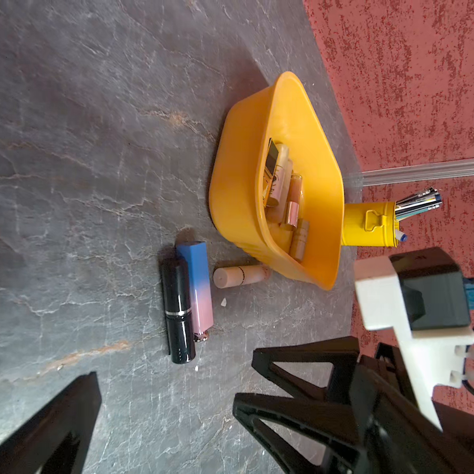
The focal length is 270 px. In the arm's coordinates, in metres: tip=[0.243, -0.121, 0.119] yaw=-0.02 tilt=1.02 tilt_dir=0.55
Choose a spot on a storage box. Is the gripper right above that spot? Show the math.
Storage box: at (239, 172)
Spot straight below the gripper: (77, 326)
Error right in the picture ≈ 0.107 m
Error up in the picture ≈ 0.099 m
Picture right, in the arm's axes = (cos(yaw), sin(yaw)) = (cos(-0.02), sin(-0.02)) = (1.000, -0.020)
Picture up, in the arm's axes = (-sin(yaw), cos(yaw)) = (0.020, 1.000)
Move = error right * picture right + error up * picture up = 0.107 * (1.000, -0.020) + 0.099 * (0.020, 1.000) = (0.109, 0.097) m
New position = tip + move = (0.243, -0.121) + (0.109, 0.097) = (0.352, -0.024) m
Distance to move = sqrt(0.109^2 + 0.097^2) = 0.146 m
Lined up (within 0.02 m)? 0.146 >= 0.02, so no
